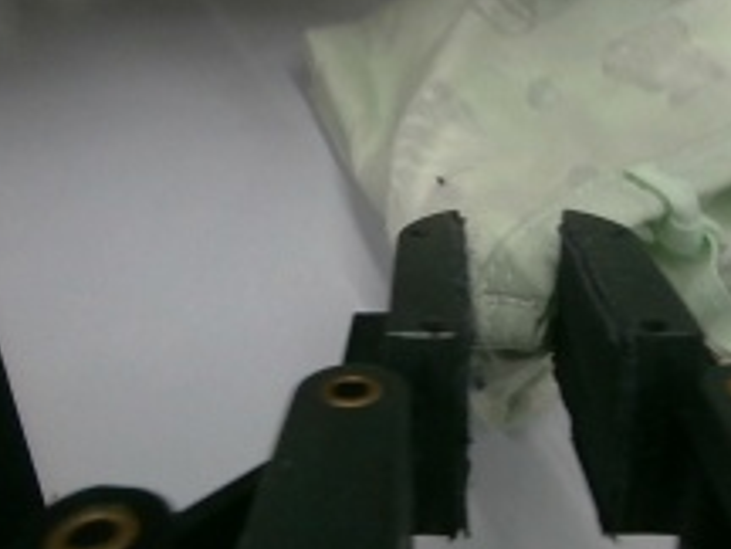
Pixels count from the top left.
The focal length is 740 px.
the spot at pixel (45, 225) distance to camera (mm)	170
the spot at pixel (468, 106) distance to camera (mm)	138
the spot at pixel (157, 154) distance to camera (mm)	177
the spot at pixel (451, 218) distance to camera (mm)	104
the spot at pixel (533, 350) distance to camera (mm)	95
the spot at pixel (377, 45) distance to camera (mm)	178
